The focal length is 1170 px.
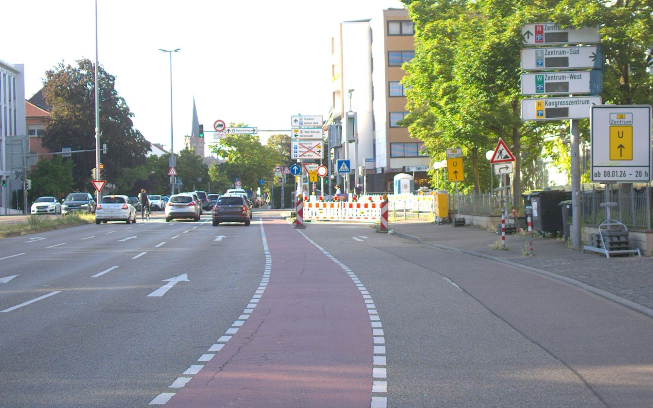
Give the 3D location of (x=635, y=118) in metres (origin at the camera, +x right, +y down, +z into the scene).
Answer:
(6.45, -1.69, 24.19)

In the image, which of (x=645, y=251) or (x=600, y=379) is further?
(x=645, y=251)

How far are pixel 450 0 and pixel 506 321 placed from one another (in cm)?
2833

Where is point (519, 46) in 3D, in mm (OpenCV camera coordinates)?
(4432, -3444, 26396)

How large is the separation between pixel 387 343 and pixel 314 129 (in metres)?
59.3

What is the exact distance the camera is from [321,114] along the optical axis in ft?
232

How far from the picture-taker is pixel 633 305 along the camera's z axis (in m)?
15.5

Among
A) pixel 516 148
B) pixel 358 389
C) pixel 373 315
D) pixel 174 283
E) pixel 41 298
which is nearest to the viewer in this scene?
pixel 358 389

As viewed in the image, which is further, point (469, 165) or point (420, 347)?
point (469, 165)

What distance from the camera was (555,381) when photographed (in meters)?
9.50

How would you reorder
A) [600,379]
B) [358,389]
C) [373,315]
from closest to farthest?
[358,389] → [600,379] → [373,315]

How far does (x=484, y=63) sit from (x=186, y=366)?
18480mm

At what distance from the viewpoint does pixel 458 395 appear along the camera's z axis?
28.9ft

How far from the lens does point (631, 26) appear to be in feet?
93.8

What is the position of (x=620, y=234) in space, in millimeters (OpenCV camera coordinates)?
(6002, 702, 23636)

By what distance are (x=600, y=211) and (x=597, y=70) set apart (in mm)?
5662

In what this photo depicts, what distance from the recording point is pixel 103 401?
27.9ft

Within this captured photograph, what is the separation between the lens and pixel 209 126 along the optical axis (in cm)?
7014

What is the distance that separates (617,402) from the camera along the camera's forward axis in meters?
8.56

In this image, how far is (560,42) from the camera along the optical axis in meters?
26.5

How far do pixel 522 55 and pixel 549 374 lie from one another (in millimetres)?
18587

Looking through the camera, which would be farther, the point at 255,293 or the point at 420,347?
the point at 255,293

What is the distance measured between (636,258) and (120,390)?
15923mm
